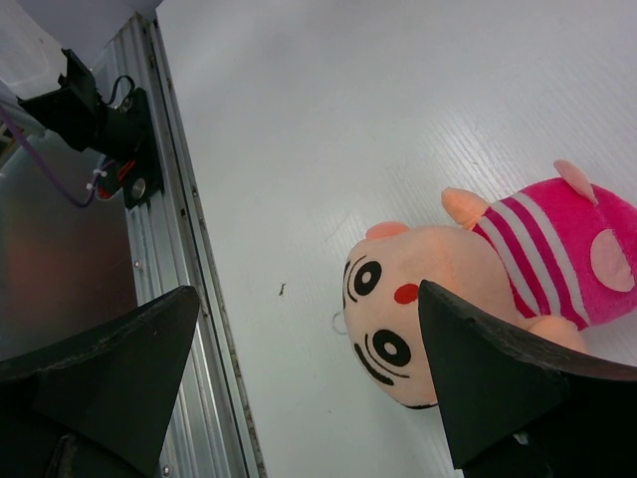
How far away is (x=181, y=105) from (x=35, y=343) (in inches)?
16.59

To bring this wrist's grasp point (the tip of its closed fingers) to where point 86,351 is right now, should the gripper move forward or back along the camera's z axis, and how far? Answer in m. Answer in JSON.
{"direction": "back", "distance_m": 0.065}

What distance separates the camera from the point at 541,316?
20.5 centimetres

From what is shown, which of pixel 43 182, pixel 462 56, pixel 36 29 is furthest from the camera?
pixel 43 182

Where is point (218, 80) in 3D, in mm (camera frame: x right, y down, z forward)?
(-132, -209, 507)

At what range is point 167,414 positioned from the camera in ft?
0.390

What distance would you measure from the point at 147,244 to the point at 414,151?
351 millimetres

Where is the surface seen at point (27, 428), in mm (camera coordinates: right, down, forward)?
(-47, 30, 63)

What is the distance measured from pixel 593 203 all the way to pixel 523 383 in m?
0.167

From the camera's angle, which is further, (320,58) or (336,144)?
(320,58)

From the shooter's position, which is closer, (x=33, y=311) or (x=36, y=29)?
(x=36, y=29)

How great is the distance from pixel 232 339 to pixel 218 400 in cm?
6.0

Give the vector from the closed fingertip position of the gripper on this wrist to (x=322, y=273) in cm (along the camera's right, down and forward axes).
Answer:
(0.7, 0.9, 20.1)

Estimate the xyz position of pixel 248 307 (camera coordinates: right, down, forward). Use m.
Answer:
(-0.071, 0.064, 0.387)

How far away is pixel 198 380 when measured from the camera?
0.396 metres

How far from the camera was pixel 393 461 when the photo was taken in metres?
0.280

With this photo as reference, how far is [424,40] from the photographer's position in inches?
13.95

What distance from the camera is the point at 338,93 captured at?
39.3cm

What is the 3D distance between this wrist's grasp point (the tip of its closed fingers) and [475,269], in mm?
103

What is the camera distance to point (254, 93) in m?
0.463

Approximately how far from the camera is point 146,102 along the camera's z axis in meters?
0.580

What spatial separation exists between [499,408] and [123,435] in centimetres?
8.6

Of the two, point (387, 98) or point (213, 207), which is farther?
point (213, 207)

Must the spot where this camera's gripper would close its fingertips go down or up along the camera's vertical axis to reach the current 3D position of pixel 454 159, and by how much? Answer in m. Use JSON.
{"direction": "up", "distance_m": 0.084}

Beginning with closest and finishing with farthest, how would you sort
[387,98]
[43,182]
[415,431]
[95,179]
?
[415,431], [387,98], [95,179], [43,182]

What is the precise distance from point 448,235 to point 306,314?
0.171m

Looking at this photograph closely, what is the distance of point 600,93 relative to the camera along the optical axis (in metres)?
0.267
